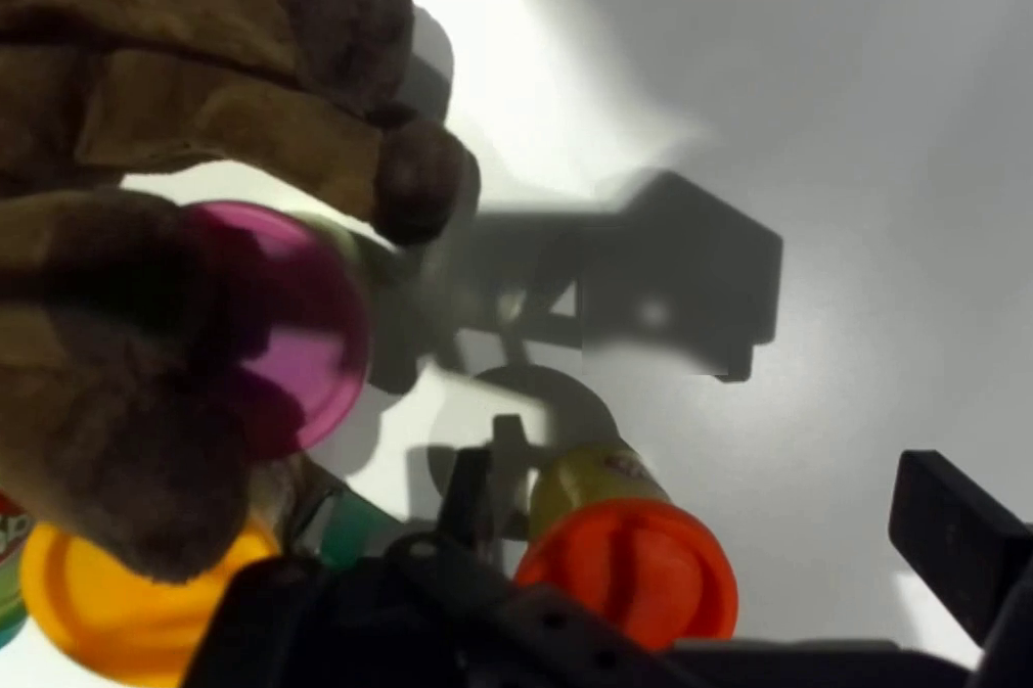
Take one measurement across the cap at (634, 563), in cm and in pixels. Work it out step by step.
Real span ≈ 4.4 cm
Edge pixels: (555, 524), (736, 614)
Apparent span = √((736 - 555)² + (614 - 524)²) = 202 px
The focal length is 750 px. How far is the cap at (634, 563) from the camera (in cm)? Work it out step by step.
Depth = focal length · real span / apparent span = 750 · 4.4 / 202 = 16.3 cm
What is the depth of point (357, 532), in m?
0.201
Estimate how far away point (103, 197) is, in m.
0.122
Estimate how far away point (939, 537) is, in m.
0.141
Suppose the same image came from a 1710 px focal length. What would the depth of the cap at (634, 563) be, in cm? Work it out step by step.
Depth = focal length · real span / apparent span = 1710 · 4.4 / 202 = 37.2 cm
